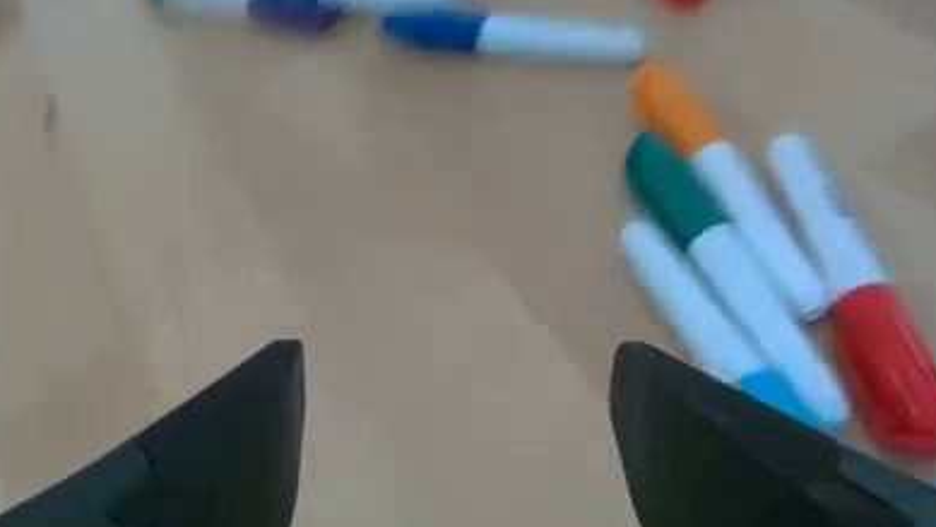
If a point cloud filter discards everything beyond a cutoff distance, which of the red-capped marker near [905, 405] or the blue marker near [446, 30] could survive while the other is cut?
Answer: the red-capped marker
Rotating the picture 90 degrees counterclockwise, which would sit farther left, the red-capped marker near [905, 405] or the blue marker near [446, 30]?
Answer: the blue marker
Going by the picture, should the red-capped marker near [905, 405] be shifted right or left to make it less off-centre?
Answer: left
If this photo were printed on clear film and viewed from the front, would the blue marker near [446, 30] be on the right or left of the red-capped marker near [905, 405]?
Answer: left
